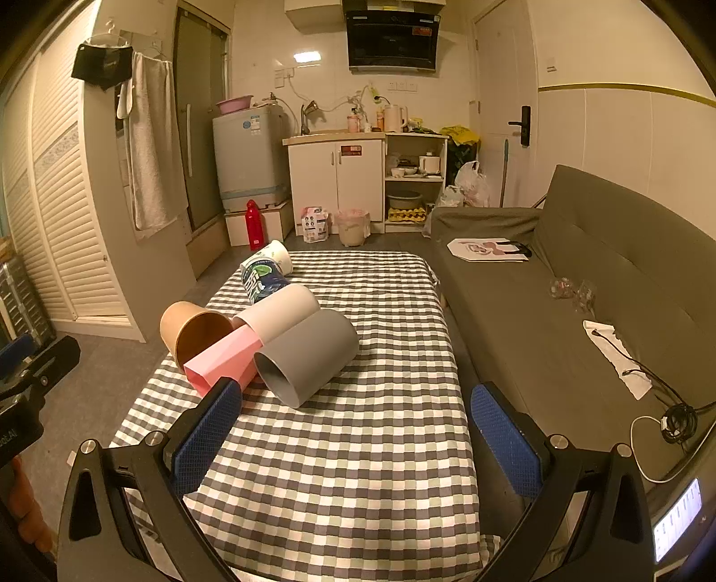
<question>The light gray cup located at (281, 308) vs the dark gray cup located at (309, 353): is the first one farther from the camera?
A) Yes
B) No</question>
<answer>A</answer>
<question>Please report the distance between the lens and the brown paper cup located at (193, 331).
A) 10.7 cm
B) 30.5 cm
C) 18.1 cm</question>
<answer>B</answer>
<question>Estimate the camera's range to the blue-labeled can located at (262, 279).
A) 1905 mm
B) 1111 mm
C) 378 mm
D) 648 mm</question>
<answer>C</answer>
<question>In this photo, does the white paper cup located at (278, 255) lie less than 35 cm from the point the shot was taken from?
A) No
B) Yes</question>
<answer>A</answer>
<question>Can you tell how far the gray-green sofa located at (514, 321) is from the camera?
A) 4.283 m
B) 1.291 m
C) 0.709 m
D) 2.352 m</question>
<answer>C</answer>
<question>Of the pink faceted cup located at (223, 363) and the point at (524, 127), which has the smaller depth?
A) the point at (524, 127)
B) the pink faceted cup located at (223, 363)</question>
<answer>B</answer>
